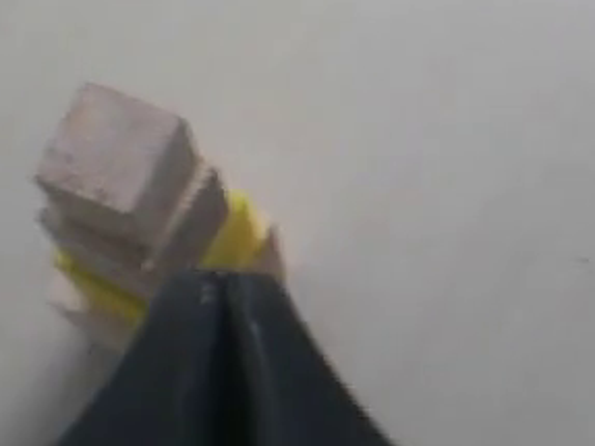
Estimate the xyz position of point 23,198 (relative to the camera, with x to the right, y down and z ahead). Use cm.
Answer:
(-15.8, -1.4, 58.3)

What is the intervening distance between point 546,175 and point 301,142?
5.24 inches

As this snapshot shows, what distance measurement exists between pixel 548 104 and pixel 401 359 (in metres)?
0.17

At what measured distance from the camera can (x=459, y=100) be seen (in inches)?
22.90

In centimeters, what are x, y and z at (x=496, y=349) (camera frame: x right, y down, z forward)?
(9.8, 6.1, 53.4)

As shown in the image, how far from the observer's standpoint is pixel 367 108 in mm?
585

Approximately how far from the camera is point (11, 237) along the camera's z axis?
22.65 inches

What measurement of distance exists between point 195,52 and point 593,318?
265 mm

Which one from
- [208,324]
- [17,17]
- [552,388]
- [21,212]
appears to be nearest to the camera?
[208,324]

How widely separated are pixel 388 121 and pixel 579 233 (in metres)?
0.12

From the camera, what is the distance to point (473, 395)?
1.730 feet

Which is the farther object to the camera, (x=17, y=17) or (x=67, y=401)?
(x=17, y=17)

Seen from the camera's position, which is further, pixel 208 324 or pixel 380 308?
pixel 380 308

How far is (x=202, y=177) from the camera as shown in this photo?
378mm

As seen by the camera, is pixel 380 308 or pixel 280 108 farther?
pixel 280 108

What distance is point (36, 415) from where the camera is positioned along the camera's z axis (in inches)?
21.25

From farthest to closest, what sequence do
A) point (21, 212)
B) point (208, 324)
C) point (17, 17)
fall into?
point (17, 17) → point (21, 212) → point (208, 324)

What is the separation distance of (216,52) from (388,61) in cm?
10.3

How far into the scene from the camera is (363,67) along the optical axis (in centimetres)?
59.4

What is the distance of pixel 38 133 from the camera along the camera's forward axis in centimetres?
59.7

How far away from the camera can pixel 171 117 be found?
341mm

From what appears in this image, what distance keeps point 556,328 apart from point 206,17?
0.27 meters

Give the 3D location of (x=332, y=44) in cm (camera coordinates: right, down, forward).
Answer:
(2.1, -10.5, 60.1)
